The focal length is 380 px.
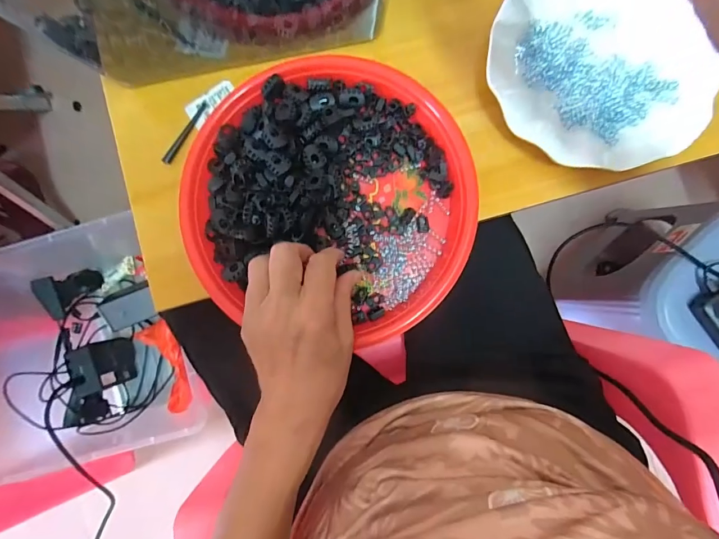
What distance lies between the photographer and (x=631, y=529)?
0.186m

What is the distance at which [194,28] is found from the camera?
341mm

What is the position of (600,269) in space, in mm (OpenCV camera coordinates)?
(529, -1, 838)

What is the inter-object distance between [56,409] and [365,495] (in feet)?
1.840

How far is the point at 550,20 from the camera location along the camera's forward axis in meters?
0.330

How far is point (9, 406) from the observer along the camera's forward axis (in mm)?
538

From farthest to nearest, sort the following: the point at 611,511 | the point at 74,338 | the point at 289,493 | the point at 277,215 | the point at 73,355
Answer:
1. the point at 74,338
2. the point at 73,355
3. the point at 277,215
4. the point at 289,493
5. the point at 611,511

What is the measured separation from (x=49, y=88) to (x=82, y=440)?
81.4 cm

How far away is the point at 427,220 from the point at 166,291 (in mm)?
240

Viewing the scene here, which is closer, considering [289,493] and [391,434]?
[289,493]

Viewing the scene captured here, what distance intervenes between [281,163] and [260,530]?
0.265m

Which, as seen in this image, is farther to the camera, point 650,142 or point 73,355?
point 73,355

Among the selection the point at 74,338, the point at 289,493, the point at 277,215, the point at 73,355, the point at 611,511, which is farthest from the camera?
the point at 74,338

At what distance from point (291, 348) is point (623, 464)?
0.265 meters

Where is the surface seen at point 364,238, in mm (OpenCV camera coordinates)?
(4, -27, 332)

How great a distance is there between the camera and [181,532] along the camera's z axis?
1.098 ft

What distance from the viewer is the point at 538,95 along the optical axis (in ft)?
1.076

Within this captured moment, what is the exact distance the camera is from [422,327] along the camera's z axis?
0.502 meters

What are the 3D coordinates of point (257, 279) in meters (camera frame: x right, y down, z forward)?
(-0.072, 0.007, 0.269)

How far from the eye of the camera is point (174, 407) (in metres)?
0.550

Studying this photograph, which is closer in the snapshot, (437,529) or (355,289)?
(437,529)

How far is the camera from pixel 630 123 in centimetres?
32.1

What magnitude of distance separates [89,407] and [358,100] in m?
0.606
